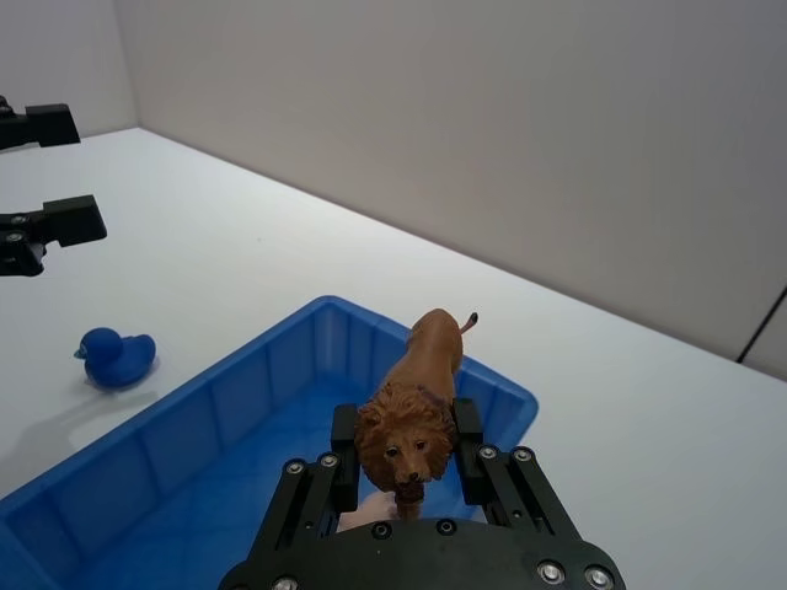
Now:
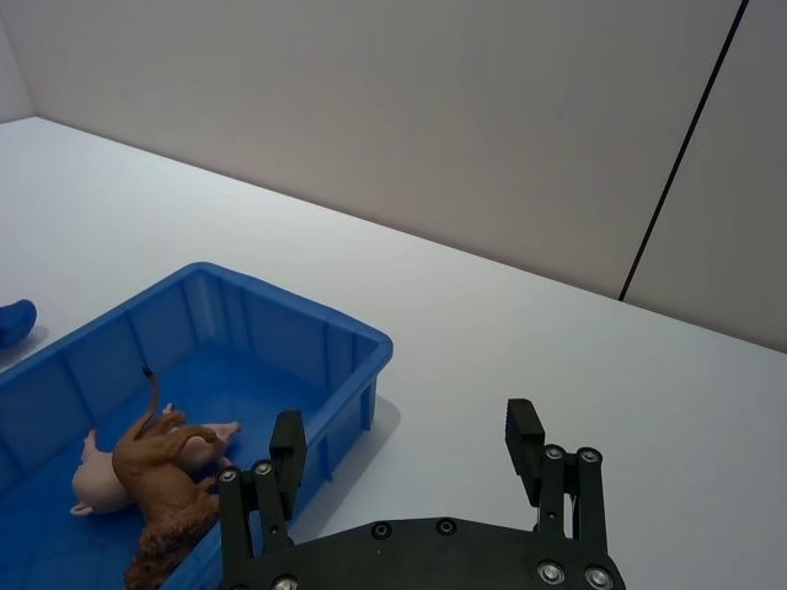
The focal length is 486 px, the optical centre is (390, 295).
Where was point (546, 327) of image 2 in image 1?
[664, 387]
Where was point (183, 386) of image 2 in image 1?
[305, 419]
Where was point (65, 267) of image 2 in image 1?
[178, 282]
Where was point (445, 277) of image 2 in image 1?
[552, 322]
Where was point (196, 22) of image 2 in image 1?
[313, 50]
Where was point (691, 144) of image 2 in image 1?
out of view
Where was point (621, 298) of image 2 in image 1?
[739, 360]
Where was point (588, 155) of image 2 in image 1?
[722, 212]
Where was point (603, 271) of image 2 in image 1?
[721, 331]
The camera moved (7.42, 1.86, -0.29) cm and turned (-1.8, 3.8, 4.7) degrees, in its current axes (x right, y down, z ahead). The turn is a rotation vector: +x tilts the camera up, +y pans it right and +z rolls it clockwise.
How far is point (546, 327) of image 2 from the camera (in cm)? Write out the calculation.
Match in image 1: (664, 387)
Lens distortion: small
Corrected for the turn = (664, 387) rotated by (1.8, -3.8, -4.7) degrees = (628, 348)
Parallax in x = 628 - 546 = 82 px
Pixels from centre = 628 - 390 = 238 px
Depth = (focal length * move right - pixels from centre * move ahead) / parallax = (486 * 7.42 - 238 * (-0.29)) / 82 = (3606.12 - (-69.02)) / 82 = 3675.14 / 82 = 44.8 cm
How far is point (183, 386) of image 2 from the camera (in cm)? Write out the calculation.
Match in image 1: (305, 419)
Lens distortion: small
Corrected for the turn = (305, 419) rotated by (1.8, -3.8, -4.7) degrees = (282, 412)
Parallax in x = 282 - 183 = 99 px
Pixels from centre = 282 - 390 = -108 px
Depth = (focal length * move right - pixels from centre * move ahead) / parallax = (486 * 7.42 - (-108) * (-0.29)) / 99 = (3606.12 - 31.32) / 99 = 3574.8 / 99 = 36.1 cm
